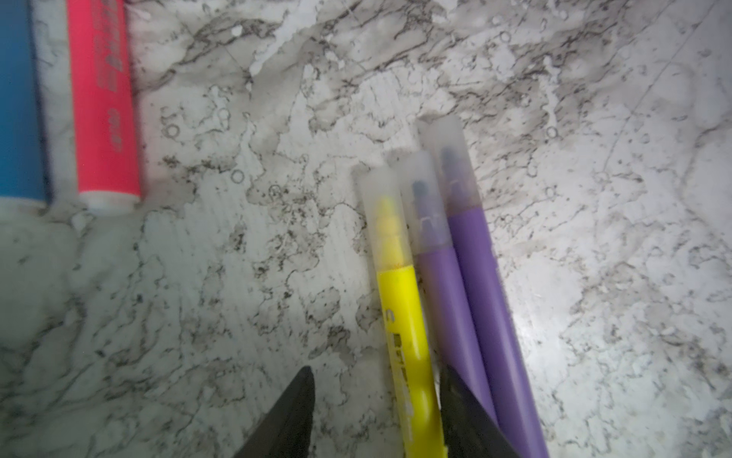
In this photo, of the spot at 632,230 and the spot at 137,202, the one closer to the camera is the spot at 137,202.
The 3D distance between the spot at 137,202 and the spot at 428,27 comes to 14 centimeters.
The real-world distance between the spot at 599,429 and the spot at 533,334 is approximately 5 centimeters.
